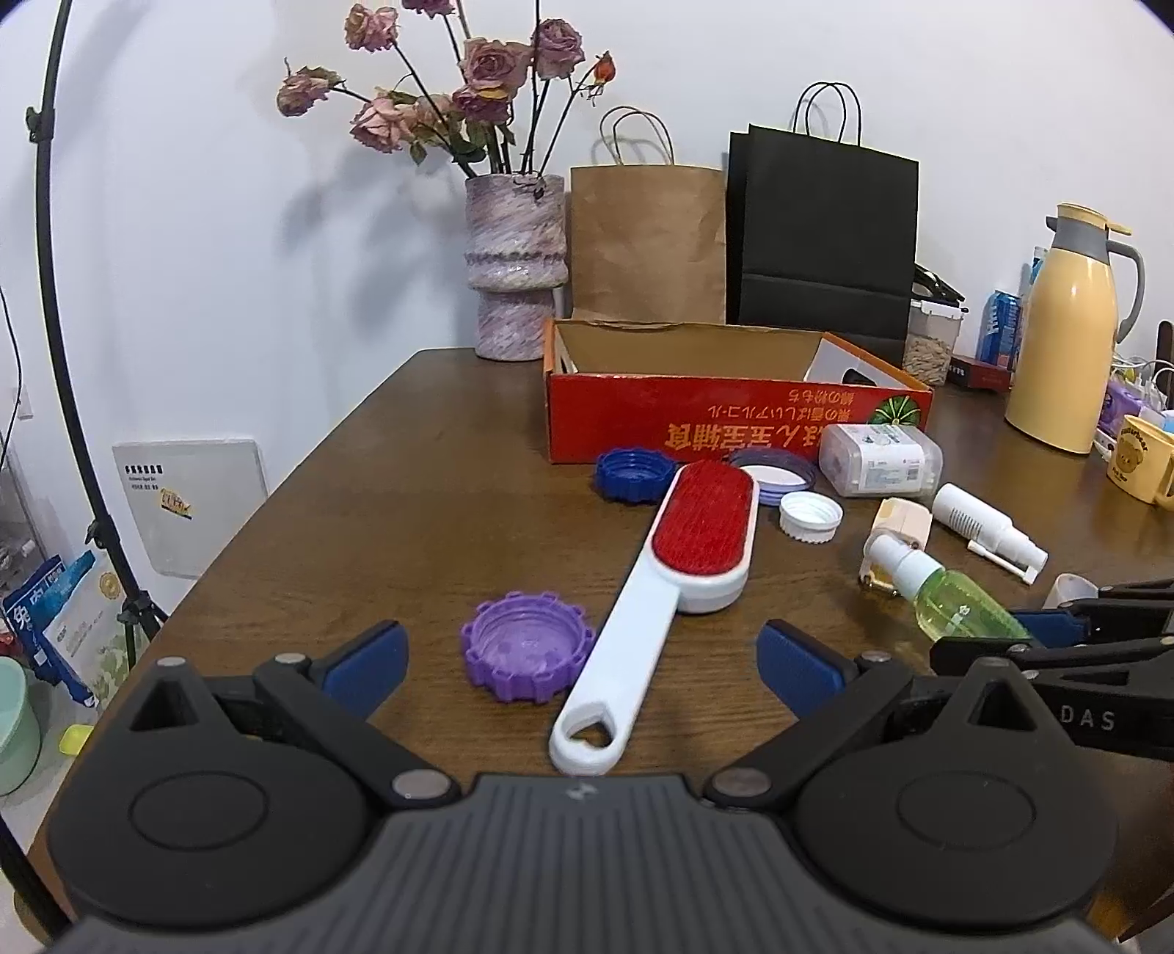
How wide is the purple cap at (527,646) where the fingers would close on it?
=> Approx. 2.1 in
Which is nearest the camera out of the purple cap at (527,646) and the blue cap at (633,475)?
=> The purple cap
